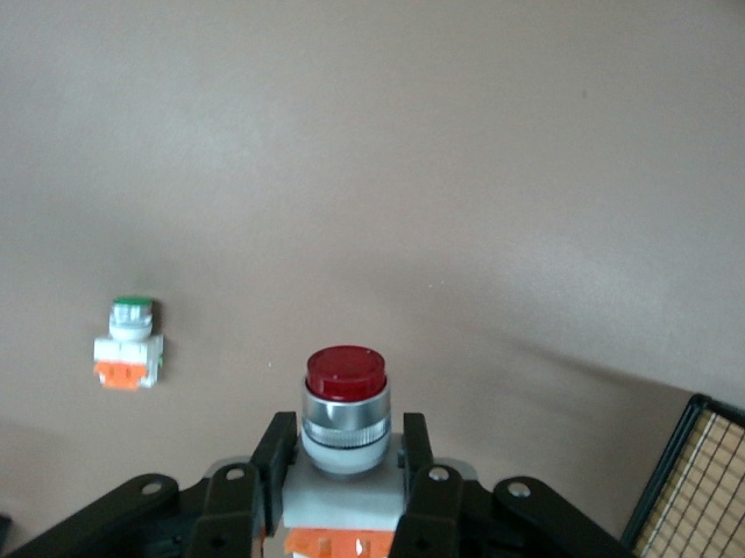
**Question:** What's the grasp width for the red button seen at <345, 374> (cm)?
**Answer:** 2.3 centimeters.

